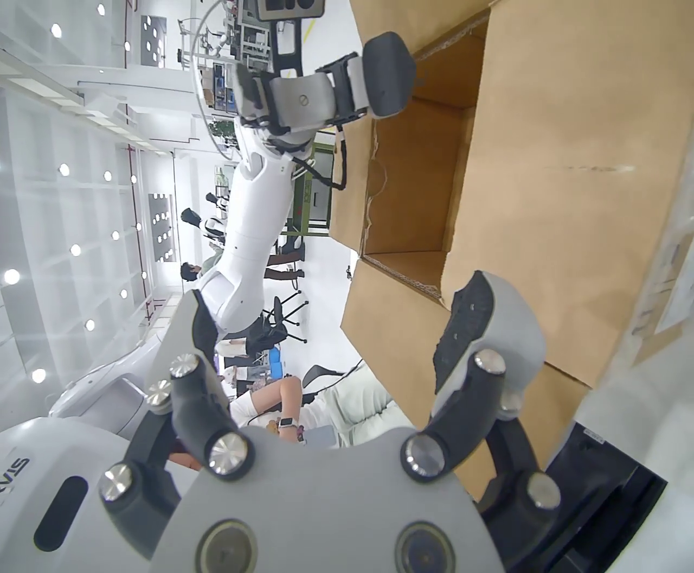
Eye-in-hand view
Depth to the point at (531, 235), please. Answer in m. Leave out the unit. 0.158
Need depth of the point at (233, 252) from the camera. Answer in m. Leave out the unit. 0.430
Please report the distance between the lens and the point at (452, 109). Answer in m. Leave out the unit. 0.336
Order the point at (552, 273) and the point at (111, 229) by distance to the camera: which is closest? point at (552, 273)
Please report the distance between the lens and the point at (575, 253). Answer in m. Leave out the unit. 0.137
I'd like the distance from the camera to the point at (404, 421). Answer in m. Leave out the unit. 0.776
